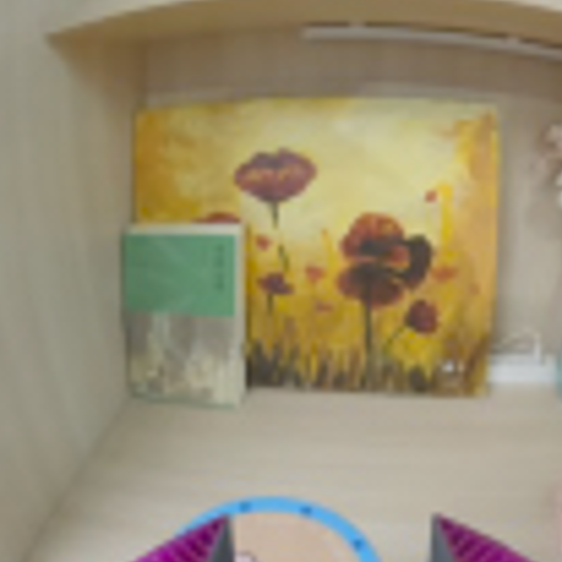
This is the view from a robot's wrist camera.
Along the viewing direction, how far away is the spot at column 368, row 542, in centimetres? Reply in plain English. The depth of the spot at column 368, row 542 is 40.6cm.
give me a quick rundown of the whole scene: A yellow painting of dark red flowers stands at the back of a pale wood nook, with a green and grey book propped in front of its left side. Something white with a cable sits to the right of the painting. At the bottom there's part of a round blue-rimmed item, with the gripper's purple and grey fingers on either side.
Work out how far the shelf located at column 395, row 13 is from the camera's viewpoint. [centimetres] Reply in plain English. The camera depth at the shelf located at column 395, row 13 is 46.3cm.
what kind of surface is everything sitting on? It's a pale, light wood-grain desk or shelf surface.
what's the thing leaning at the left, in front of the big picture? A green and grey book
